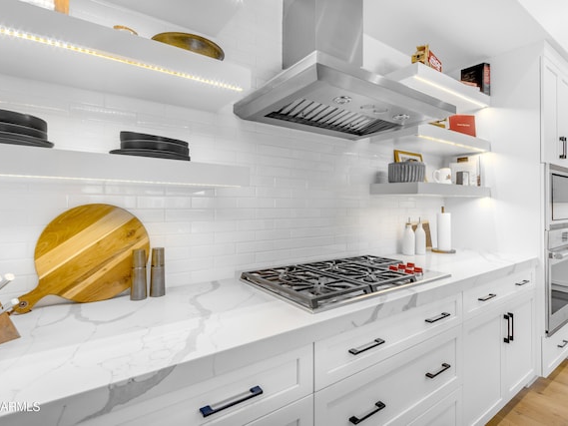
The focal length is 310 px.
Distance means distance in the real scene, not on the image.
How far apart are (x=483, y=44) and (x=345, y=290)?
7.47ft

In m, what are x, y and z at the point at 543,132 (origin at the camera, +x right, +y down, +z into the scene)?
(1.88, -0.58, 2.25)

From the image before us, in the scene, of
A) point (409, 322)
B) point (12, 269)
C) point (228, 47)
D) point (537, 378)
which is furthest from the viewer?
point (537, 378)

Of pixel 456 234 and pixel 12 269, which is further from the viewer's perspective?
pixel 456 234

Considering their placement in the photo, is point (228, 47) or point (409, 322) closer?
point (409, 322)

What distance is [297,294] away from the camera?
3.84 ft

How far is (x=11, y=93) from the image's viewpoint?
1.13 metres

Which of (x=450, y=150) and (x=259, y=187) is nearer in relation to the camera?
(x=259, y=187)

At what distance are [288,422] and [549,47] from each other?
9.96 feet

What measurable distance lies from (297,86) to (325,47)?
1.27 ft

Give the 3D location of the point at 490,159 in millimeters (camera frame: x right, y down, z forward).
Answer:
(1668, -435, 2512)

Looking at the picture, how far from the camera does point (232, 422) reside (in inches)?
33.7

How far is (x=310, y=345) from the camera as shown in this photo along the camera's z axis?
1011 mm

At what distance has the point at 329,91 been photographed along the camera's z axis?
131 centimetres

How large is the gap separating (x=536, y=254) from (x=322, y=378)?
2.11 meters

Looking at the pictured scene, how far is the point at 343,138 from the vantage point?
2002 mm

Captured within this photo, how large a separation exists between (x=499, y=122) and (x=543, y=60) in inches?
18.8

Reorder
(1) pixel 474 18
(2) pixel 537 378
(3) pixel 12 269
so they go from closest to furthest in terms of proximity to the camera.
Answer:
(3) pixel 12 269, (1) pixel 474 18, (2) pixel 537 378

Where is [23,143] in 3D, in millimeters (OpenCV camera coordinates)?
(-728, -196, 891)

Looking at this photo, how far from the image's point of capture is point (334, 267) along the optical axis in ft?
5.58

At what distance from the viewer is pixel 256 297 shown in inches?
50.4

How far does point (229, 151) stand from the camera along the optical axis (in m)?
1.61

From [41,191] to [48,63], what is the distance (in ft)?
1.47
